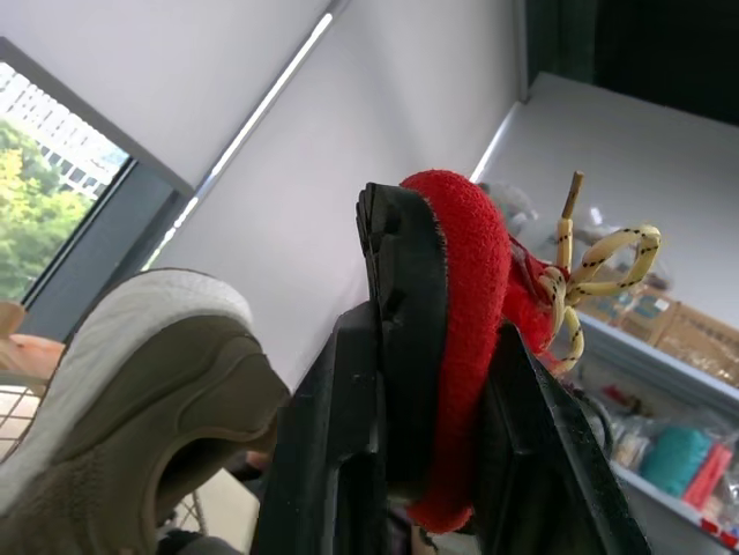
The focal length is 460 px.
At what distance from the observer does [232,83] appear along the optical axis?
102.2 cm

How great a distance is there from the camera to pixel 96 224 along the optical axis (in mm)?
983

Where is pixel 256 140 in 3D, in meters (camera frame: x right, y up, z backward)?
(-0.291, 0.344, -1.147)

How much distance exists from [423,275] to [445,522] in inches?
1.58

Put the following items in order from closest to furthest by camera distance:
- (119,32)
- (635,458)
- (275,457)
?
(275,457) < (119,32) < (635,458)

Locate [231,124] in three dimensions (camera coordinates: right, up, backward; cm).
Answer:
(-33.0, 35.8, -106.4)

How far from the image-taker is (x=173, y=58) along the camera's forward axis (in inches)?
35.09

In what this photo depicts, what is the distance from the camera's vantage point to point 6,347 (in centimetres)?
47.0

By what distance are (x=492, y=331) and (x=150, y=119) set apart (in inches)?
39.66

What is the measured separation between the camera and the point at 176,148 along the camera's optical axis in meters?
0.974

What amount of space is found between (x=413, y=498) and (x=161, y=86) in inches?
39.88

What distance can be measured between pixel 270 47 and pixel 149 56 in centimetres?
30.4

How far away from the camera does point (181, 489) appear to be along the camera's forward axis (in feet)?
0.669

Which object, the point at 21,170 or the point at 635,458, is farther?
the point at 635,458

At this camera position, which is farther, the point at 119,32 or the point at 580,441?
the point at 119,32

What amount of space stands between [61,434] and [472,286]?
209 mm

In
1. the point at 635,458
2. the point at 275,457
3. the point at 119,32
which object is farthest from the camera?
the point at 635,458

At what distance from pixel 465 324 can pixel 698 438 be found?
1.516 metres

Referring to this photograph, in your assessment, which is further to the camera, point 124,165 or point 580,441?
point 124,165

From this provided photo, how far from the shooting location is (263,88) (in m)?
1.096

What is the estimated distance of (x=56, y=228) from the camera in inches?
40.23

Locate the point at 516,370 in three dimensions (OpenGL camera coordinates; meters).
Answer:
(0.022, -0.014, -0.069)

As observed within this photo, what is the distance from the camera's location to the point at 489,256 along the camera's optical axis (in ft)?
0.232
